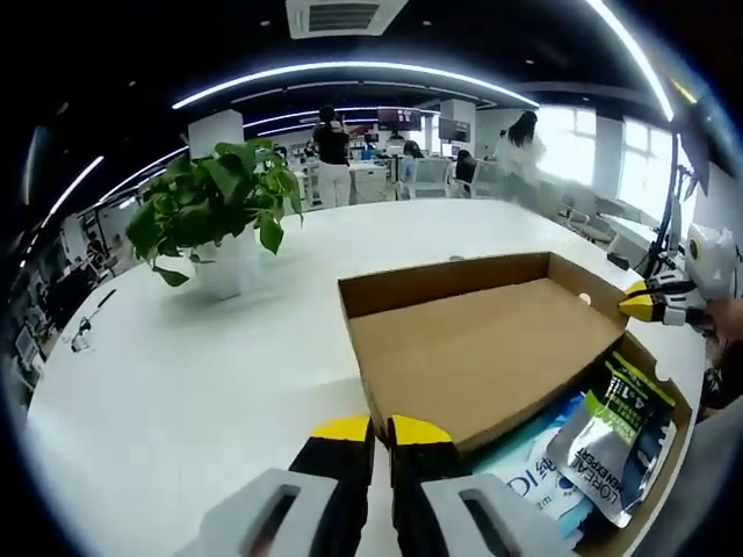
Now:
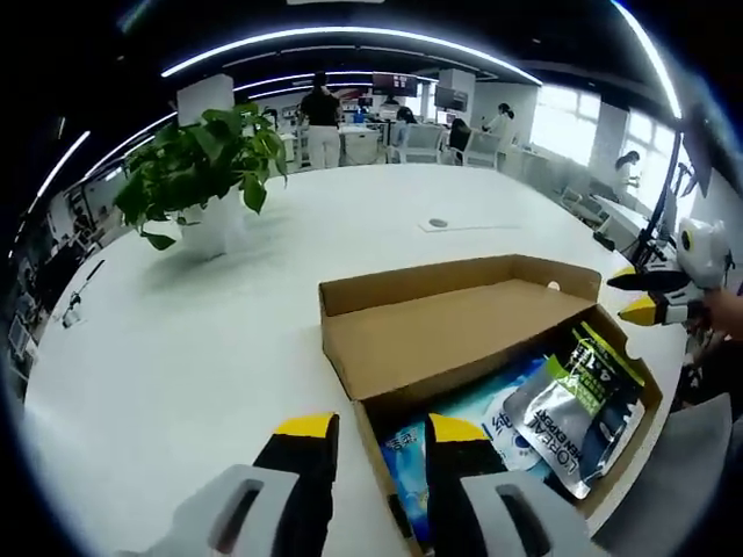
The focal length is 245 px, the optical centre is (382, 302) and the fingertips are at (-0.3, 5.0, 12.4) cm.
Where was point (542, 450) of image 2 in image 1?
[585, 488]
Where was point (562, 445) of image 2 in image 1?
[604, 480]
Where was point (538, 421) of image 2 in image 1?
[580, 460]
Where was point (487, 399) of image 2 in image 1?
[528, 444]
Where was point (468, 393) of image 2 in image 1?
[510, 439]
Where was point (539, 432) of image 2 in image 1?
[581, 470]
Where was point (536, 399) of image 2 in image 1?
[578, 439]
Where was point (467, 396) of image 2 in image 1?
[508, 442]
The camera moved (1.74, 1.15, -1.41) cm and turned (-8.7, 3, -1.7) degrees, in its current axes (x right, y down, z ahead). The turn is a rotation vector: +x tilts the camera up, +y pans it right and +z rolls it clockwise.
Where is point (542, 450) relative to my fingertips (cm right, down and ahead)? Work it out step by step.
Match in image 1: (585, 488)
Lens distortion: too large to triangulate
Estimated depth ≈ 13.2 cm
Right of the camera ≈ 12.3 cm
Down from the camera ≈ 11.3 cm
From the fingertips = (right, down, depth) − fingertips = (12.3, 11.3, 13.2) − (-0.3, 5.0, 12.4) = (12.6, 6.3, 0.8) cm
If I closed now, would that point be between the fingertips? no
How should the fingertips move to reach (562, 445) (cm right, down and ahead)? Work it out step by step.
Match in image 1: (604, 480)
Lens distortion: too large to triangulate
Estimated depth ≈ 12.8 cm
Right of the camera ≈ 14.1 cm
Down from the camera ≈ 11.2 cm
From the fingertips = (right, down, depth) − fingertips = (14.1, 11.2, 12.8) − (-0.3, 5.0, 12.4) = (14.4, 6.2, 0.4) cm
If I closed now, would that point be between the fingertips? no
